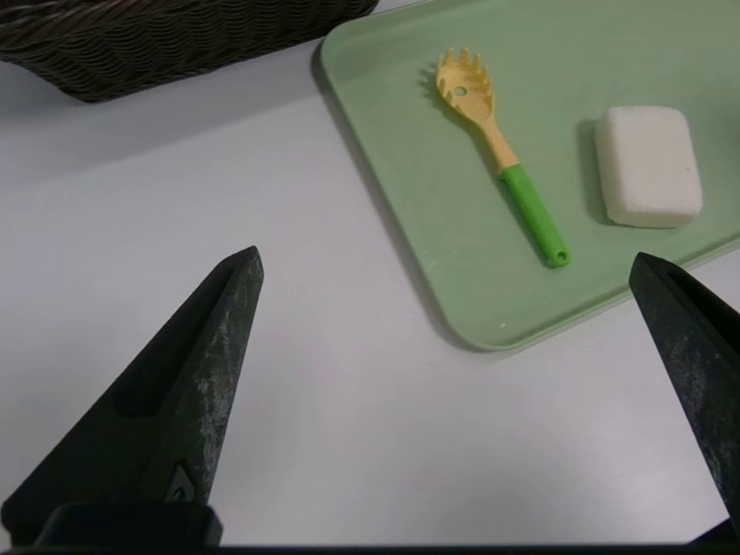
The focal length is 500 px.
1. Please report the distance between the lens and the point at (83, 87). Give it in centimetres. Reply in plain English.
The camera is separated from the point at (83, 87) by 33.4 cm.
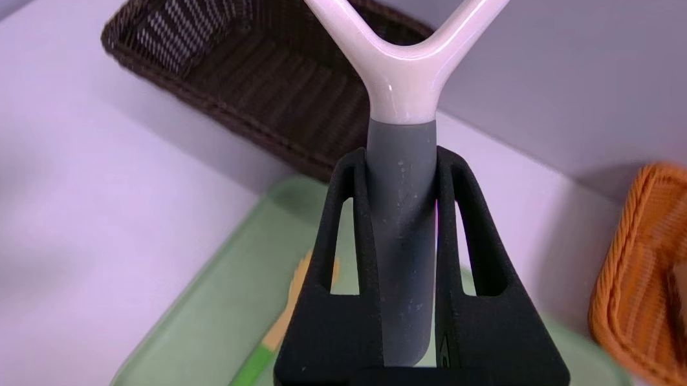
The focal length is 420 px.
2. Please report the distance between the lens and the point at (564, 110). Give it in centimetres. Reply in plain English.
The camera is separated from the point at (564, 110) by 39.8 cm.
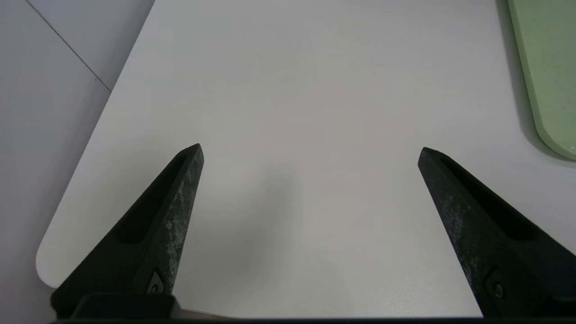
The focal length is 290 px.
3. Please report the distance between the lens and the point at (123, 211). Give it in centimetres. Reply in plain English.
The camera is separated from the point at (123, 211) by 24.8 cm.
